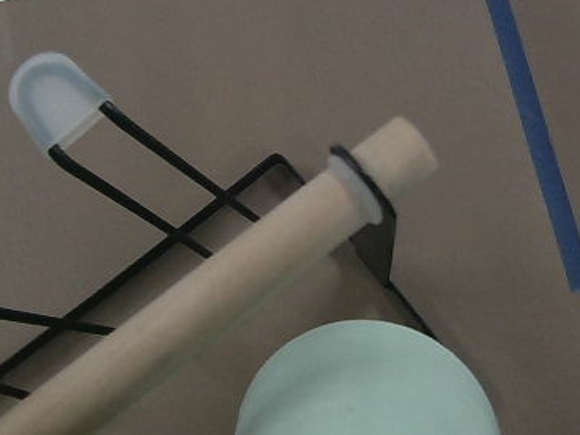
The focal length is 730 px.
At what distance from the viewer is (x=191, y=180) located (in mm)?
335

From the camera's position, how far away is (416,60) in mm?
335

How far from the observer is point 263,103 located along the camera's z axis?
13.32 inches

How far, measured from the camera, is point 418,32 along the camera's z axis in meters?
0.337

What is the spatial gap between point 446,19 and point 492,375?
16.1 centimetres

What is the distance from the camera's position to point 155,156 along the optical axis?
33.9 centimetres

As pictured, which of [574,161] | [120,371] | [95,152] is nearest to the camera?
[120,371]

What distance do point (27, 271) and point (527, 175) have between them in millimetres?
228

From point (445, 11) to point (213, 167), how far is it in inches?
5.12

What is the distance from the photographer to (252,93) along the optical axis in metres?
0.340

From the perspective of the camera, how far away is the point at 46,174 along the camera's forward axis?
0.343 metres

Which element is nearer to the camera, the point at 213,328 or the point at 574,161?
the point at 213,328

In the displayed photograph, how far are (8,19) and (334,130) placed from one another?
0.558ft

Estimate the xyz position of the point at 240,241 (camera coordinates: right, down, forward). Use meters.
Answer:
(-0.010, 0.005, 0.152)

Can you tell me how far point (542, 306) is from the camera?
31.1cm

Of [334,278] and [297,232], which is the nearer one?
[297,232]

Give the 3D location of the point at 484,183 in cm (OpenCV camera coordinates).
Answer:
(8.6, -1.5, 32.2)

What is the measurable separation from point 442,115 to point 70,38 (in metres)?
0.181

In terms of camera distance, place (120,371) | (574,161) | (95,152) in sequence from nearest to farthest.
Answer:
(120,371) < (574,161) < (95,152)

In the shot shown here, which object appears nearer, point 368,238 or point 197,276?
point 197,276

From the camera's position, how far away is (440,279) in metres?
0.317

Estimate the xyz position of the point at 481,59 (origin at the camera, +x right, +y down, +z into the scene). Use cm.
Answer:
(8.8, -7.3, 33.2)

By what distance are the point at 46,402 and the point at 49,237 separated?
201 millimetres
